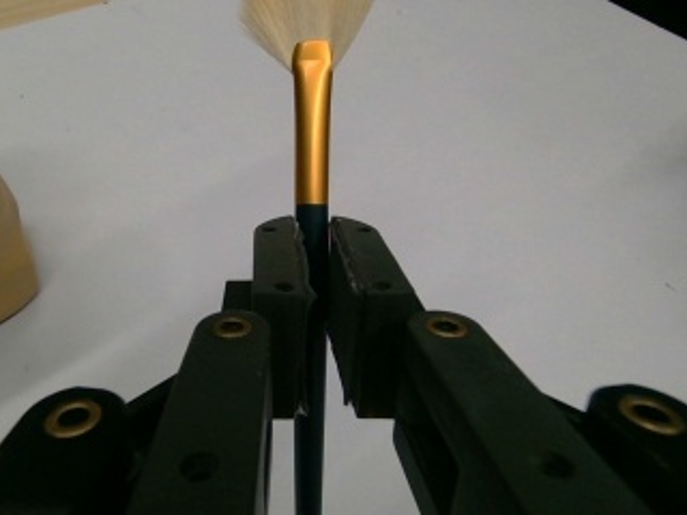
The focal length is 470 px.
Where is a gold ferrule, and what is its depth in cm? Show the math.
Location: (310, 61)
Opposite edges: (312, 41), (312, 202)
Size in the image = 202 - 41 = 161 px
Actual size ≈ 3.1 cm
Depth = focal length × actual size / size in the image = 470 × 3.1 / 161 = 9.0 cm
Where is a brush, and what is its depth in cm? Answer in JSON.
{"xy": [305, 28], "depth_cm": 9.1}
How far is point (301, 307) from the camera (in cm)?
7.8
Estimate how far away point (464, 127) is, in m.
0.297
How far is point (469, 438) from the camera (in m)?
0.054
